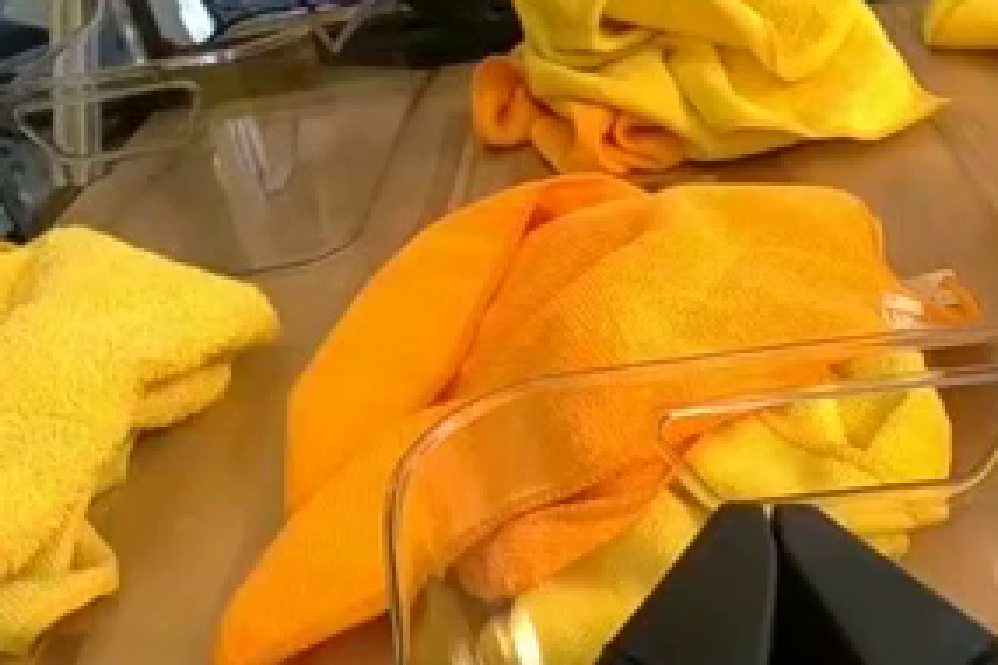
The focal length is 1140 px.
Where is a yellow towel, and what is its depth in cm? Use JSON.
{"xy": [726, 61], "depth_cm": 55.8}
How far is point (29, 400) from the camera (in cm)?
35.0
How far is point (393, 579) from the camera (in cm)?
31.0
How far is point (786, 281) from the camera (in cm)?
38.3
